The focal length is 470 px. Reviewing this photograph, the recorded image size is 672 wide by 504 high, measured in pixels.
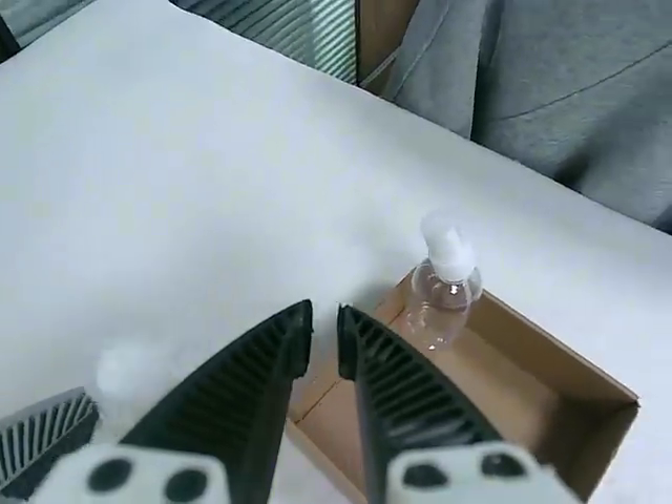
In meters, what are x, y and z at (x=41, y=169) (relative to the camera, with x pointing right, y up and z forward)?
(-0.300, 0.081, 0.467)

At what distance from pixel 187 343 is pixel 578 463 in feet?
0.932

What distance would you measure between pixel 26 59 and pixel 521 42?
560 millimetres

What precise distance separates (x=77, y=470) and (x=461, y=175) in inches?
16.73

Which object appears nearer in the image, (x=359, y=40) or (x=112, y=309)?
(x=112, y=309)

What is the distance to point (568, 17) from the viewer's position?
35.7cm

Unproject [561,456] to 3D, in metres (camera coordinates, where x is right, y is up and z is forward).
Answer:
(0.142, -0.135, 0.314)

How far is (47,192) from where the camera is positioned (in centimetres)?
45.1

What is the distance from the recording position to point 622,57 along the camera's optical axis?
0.347 m

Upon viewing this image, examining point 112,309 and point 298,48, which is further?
point 298,48

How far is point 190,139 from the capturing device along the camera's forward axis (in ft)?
1.602

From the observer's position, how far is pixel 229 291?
39.1 centimetres

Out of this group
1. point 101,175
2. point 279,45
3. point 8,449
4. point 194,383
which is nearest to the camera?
point 194,383

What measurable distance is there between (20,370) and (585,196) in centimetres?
49.5

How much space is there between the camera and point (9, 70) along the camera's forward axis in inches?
21.87

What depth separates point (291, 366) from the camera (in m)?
0.121

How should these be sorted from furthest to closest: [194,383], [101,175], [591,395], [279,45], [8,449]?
[279,45], [101,175], [591,395], [8,449], [194,383]

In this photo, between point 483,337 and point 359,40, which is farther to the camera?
point 359,40

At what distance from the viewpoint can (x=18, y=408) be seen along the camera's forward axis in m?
0.342

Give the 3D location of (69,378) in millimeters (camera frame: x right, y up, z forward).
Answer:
(-206, -94, 354)

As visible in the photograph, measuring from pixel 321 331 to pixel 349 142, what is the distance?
0.208 m

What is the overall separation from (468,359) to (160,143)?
0.365 metres

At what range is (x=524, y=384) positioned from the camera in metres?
0.340
